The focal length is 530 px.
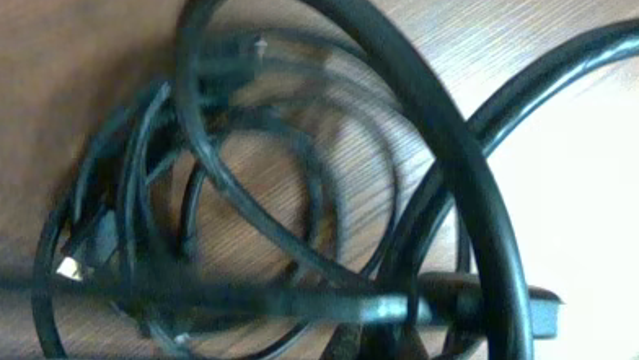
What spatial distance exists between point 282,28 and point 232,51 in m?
0.022

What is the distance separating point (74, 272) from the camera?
20.0cm

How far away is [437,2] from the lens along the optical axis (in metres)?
0.236

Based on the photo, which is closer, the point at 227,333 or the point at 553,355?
the point at 227,333

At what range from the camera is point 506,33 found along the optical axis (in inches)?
9.98

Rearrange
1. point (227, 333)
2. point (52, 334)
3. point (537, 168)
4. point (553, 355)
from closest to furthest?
point (52, 334)
point (227, 333)
point (537, 168)
point (553, 355)

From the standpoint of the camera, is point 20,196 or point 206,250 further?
point 206,250

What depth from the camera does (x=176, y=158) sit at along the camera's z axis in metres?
0.206

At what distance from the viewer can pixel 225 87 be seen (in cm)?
20.7

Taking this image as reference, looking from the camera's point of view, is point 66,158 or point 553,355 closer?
point 66,158

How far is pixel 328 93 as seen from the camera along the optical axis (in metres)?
0.224

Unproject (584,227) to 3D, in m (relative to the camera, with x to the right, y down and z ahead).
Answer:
(0.160, 0.029, 0.303)

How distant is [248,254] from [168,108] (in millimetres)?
68

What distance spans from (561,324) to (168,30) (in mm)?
273

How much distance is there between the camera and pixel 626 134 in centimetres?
30.2

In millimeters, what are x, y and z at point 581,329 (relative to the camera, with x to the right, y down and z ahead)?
(166, 96, 320)

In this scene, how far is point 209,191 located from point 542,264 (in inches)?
7.64

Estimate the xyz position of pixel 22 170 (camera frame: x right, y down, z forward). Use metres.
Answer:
(-0.099, -0.003, 0.190)

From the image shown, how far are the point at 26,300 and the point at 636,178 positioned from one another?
32.6 centimetres

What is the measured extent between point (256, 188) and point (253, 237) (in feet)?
0.067

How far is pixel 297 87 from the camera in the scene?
219 millimetres

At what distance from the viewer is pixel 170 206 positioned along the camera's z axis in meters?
0.210

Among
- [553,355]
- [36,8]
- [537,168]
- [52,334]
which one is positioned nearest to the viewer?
[36,8]
